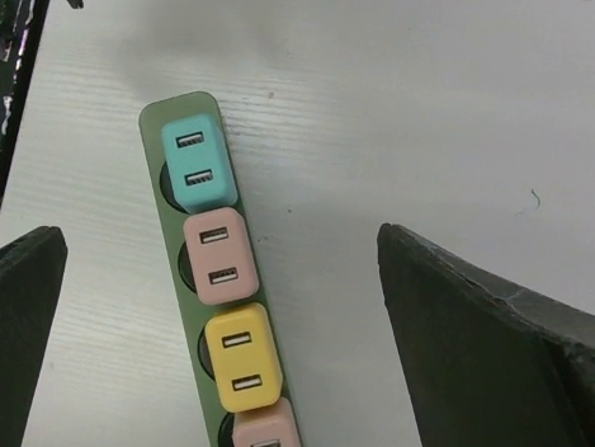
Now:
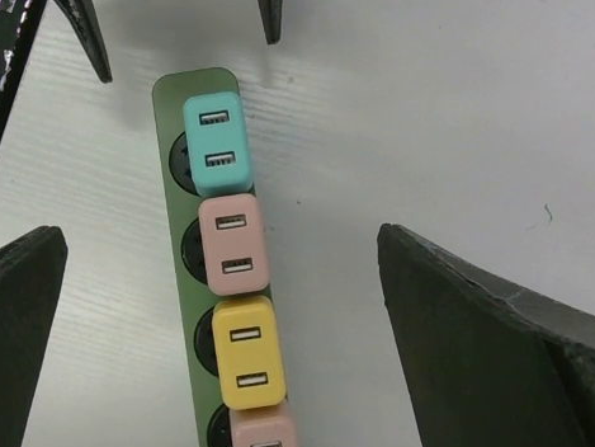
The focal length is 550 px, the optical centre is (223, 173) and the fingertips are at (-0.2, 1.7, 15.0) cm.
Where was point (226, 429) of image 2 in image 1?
[231, 432]
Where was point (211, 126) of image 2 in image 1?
[188, 147]
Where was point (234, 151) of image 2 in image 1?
[211, 169]
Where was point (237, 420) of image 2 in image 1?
[238, 422]
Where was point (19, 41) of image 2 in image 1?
[16, 87]
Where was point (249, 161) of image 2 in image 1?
[230, 177]
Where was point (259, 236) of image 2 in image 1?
[242, 247]
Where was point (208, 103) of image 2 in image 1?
[184, 126]
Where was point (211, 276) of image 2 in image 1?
[199, 287]
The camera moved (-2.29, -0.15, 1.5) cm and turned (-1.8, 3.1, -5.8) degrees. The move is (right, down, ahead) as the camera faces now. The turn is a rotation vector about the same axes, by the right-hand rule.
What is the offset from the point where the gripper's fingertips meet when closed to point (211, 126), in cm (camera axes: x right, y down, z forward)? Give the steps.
In image 1: (188, 147)
Lens distortion: small
Corrected for the turn = (188, 147) rotated by (1.8, -3.1, 5.8) degrees = (162, 125)
Parallax in x = 162 - 211 = -49 px
Pixels from centre = 162 - 223 = -61 px
Depth = (focal length * move right - pixels from centre * move ahead) / parallax = (550 * (-2.29) - (-61) * 1.5) / (-49) = (-1259.5 - (-91.5)) / (-49) = -1168 / (-49) = 23.8 cm
Right of the camera = (x - centre x) * depth / focal length = (211 - 223) * 23.8 / 550 = -0.5 cm
Down from the camera = (y - centre y) * depth / focal length = (126 - 173) * 23.8 / 550 = -2.0 cm
Offset = (right, down, depth) - fingertips = (-0.5, -2.0, 23.8) - (-0.2, 1.7, 15.0) = (-0.3, -3.7, 8.8) cm
Would the fingertips close on that exact spot? no
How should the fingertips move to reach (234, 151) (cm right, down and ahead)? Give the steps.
In image 1: (211, 169)
Lens distortion: small
Corrected for the turn = (211, 169) rotated by (1.8, -3.1, 5.8) degrees = (183, 149)
Parallax in x = 183 - 234 = -51 px
Pixels from centre = 183 - 223 = -40 px
Depth = (focal length * move right - pixels from centre * move ahead) / parallax = (550 * (-2.29) - (-40) * 1.5) / (-51) = (-1259.5 - (-60)) / (-51) = -1199.5 / (-51) = 23.5 cm
Right of the camera = (x - centre x) * depth / focal length = (234 - 223) * 23.5 / 550 = 0.5 cm
Down from the camera = (y - centre y) * depth / focal length = (151 - 173) * 23.5 / 550 = -0.9 cm
Offset = (right, down, depth) - fingertips = (0.5, -0.9, 23.5) - (-0.2, 1.7, 15.0) = (0.7, -2.6, 8.5) cm
Would the fingertips close on that exact spot? no
